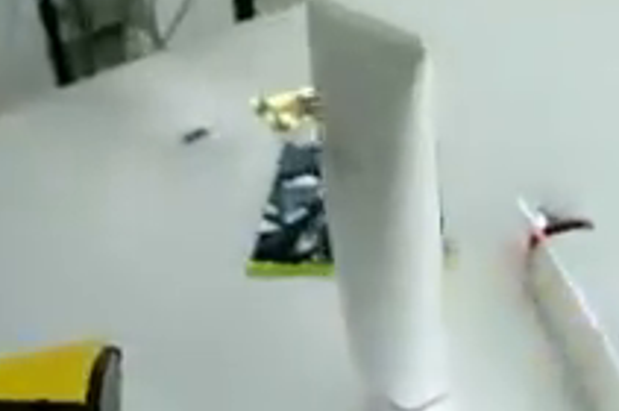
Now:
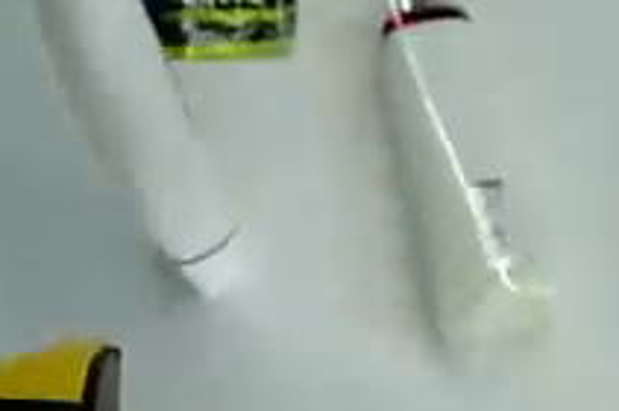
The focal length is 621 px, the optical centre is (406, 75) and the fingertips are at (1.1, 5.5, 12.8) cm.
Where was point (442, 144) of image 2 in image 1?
[587, 316]
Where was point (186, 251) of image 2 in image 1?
[416, 395]
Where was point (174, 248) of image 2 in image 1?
[407, 392]
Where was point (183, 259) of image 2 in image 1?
[405, 408]
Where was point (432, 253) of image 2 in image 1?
[595, 399]
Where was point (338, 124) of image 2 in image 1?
[507, 318]
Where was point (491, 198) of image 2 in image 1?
out of view
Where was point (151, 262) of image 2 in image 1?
out of view
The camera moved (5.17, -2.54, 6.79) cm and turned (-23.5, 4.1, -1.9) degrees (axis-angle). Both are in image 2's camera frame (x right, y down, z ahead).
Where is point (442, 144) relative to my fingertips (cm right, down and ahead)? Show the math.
Match in image 1: (587, 316)
Lens distortion: too large to triangulate
Depth ≈ 20.6 cm
Right of the camera = (x − centre x) × depth / focal length = (442 − 406) × 20.6 / 621 = 1.2 cm
Down from the camera = (y − centre y) × depth / focal length = (144 − 75) × 20.6 / 621 = 2.3 cm
From the fingertips = (right, down, depth) − fingertips = (1.2, 2.3, 20.6) − (1.1, 5.5, 12.8) = (0.1, -3.2, 7.8) cm
Is that point where the fingertips would close? no
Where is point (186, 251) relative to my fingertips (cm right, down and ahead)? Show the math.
Match in image 1: (416, 395)
Lens distortion: too large to triangulate
Depth ≈ 17.5 cm
Right of the camera ≈ -6.7 cm
Down from the camera ≈ 5.3 cm
From the fingertips = (right, down, depth) − fingertips = (-6.7, 5.3, 17.5) − (1.1, 5.5, 12.8) = (-7.8, -0.2, 4.7) cm
Is that point where the fingertips would close? no
